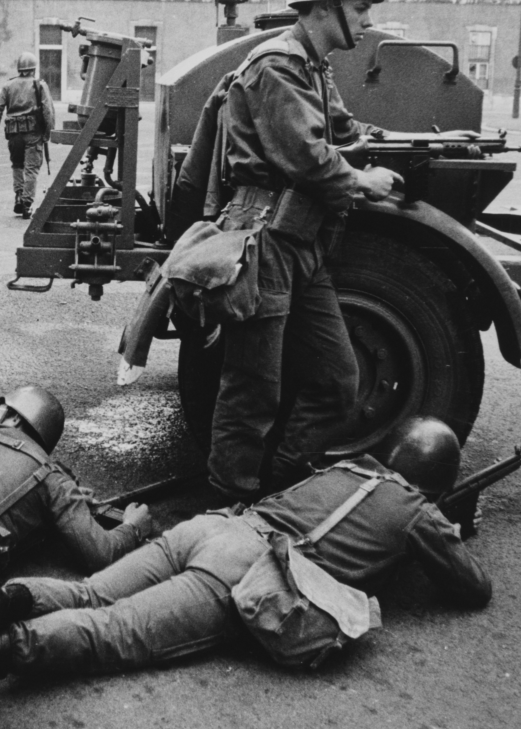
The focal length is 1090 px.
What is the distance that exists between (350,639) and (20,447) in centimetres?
136

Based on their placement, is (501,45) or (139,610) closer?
(139,610)

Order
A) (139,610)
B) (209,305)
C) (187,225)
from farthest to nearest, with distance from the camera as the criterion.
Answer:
(187,225) → (209,305) → (139,610)

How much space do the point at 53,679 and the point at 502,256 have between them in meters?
2.81

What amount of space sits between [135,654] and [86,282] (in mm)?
1953

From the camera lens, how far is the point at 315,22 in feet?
12.6

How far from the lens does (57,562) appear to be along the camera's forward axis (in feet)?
12.8

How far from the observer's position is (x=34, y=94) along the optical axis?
13.6 meters

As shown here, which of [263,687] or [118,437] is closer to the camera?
[263,687]

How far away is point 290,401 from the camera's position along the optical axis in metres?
4.37

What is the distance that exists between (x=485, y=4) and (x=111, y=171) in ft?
134

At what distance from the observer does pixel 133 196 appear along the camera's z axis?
4.65m

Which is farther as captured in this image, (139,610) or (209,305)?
(209,305)

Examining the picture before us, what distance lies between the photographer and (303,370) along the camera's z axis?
13.3ft

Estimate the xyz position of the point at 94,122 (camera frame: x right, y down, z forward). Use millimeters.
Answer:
(-717, -1045, 4701)

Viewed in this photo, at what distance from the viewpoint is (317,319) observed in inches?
159

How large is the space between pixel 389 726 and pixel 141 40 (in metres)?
3.37

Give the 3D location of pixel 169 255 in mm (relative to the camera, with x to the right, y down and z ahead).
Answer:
(-355, -422, 4227)

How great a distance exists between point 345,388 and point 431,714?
1358 millimetres

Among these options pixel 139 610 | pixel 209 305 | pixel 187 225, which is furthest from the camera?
pixel 187 225

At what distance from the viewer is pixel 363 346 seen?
14.5ft

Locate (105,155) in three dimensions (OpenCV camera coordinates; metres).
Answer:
(-0.80, -1.08, 5.60)

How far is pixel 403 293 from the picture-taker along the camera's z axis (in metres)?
4.36
